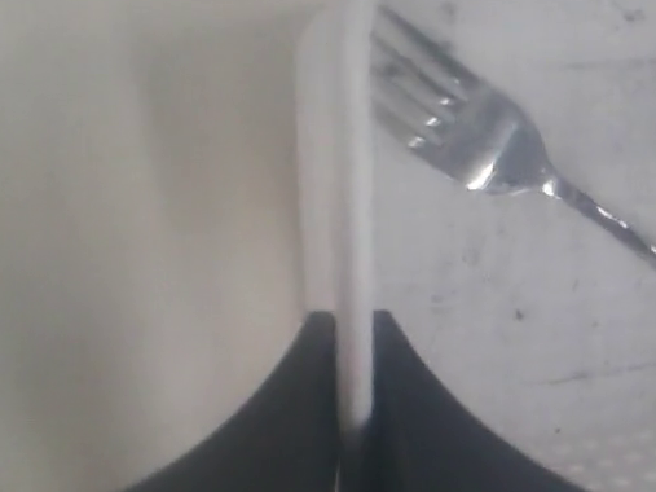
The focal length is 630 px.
1. Estimate how far the spot at (x=347, y=341) lies from the fork at (x=487, y=145) in the physical scene. In cm, please. Roughly is fine. Spell it out.
nine centimetres
2. Estimate how far the spot at (x=82, y=299) lies from the spot at (x=459, y=145) in the physical scene. In cm, please. Roughly is fine. Spell it out.
eleven centimetres
3. Estimate how far the spot at (x=232, y=473) lies from the spot at (x=34, y=245) in the physical scene. In cm, please. Roughly is fine. Spell it out.
thirteen centimetres
4. Estimate how far the spot at (x=97, y=383) lies from the spot at (x=265, y=165) in the physical scene. In cm, please. Roughly is fine. Spell it out.
eight centimetres
5. What's the camera's distance to the fork at (x=487, y=145), in cm? Roughly is fine. Spell it out.
eighteen centimetres
6. Distance from camera to the spot at (x=82, y=299) minus distance to the spot at (x=347, y=341): what is it, in cm? Roughly is fine. Spell it out.
seven centimetres
7. Depth estimate for the spot at (x=459, y=145), please. In cm, please. Roughly is fine. Spell it out.
seventeen centimetres
8. The spot at (x=232, y=473) closer than the spot at (x=97, y=383)?
yes
